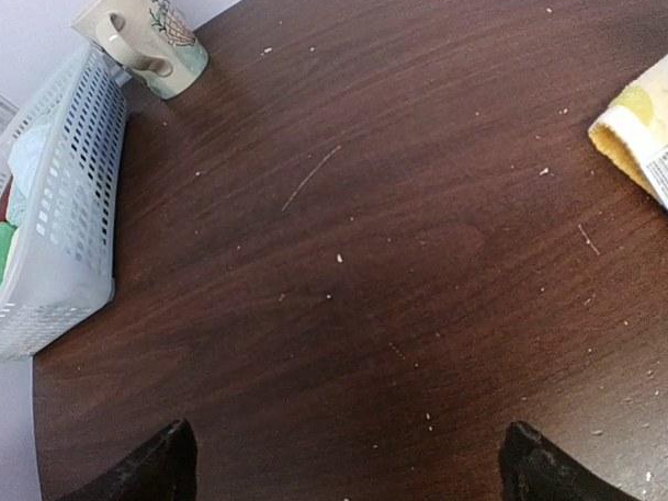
Compared to the point at column 459, row 238, how much farther from the lens is the point at column 310, row 25? A rough figure will do. Close to 13 centimetres.
Can you tell how far the point at column 363, row 92 is from the camera? A rough figure will do. Close to 24 centimetres.
Can you tell how far the point at column 275, row 279 is from the camera? A rough figure will do. About 21 centimetres from the camera.
I need to know which is nearer the camera, the point at column 336, row 207 or the point at column 625, row 443. The point at column 625, row 443, it seems.
The point at column 278, row 352 — depth? A rough figure will do. 19 centimetres.
